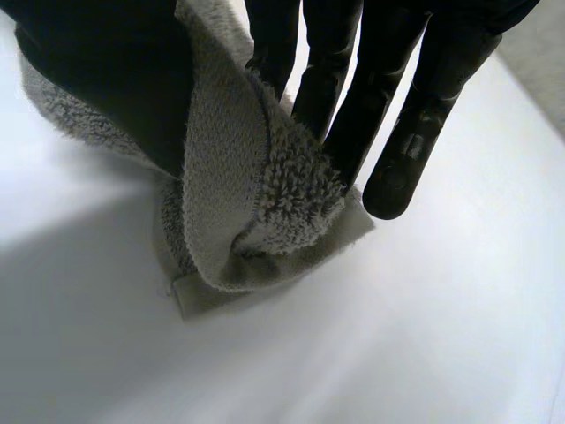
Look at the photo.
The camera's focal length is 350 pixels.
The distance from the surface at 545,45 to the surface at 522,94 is 0.076 metres.
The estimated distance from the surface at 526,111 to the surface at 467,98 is 0.142 metres.
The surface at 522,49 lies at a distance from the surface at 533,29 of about 0.028 metres.
